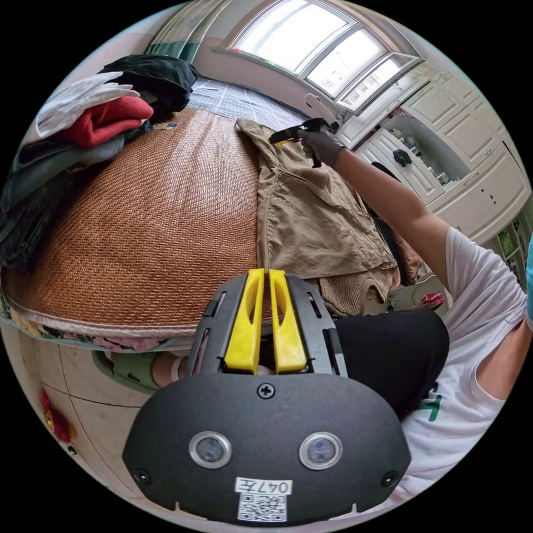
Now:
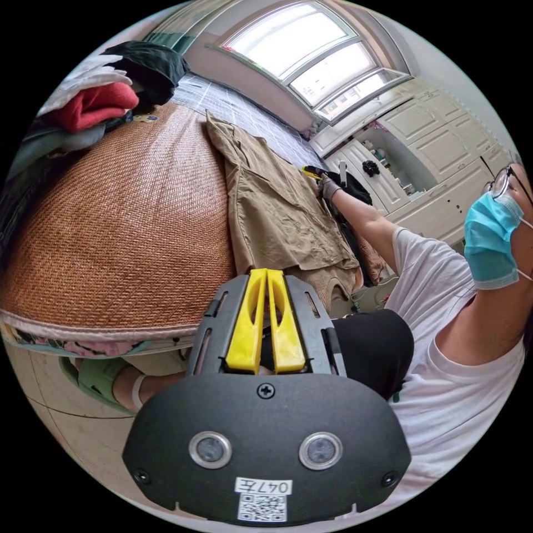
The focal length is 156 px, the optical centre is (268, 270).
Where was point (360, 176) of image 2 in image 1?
[392, 166]
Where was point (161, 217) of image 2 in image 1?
[187, 220]
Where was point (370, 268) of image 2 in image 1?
[407, 266]
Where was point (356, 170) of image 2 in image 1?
[388, 160]
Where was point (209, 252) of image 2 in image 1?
[235, 252]
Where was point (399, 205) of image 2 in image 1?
[434, 197]
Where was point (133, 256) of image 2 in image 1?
[160, 258]
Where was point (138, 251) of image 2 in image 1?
[165, 253]
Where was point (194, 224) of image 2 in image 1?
[220, 225]
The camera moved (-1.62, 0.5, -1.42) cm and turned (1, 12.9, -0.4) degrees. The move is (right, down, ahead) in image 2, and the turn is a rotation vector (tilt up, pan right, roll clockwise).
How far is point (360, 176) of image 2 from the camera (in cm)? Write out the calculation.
In image 1: (392, 166)
Lens distortion: too large to triangulate
Depth by eye ≈ 230.6 cm
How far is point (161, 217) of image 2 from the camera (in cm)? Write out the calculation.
In image 1: (187, 220)
Lens distortion: too large to triangulate
Depth by eye ≈ 29.0 cm
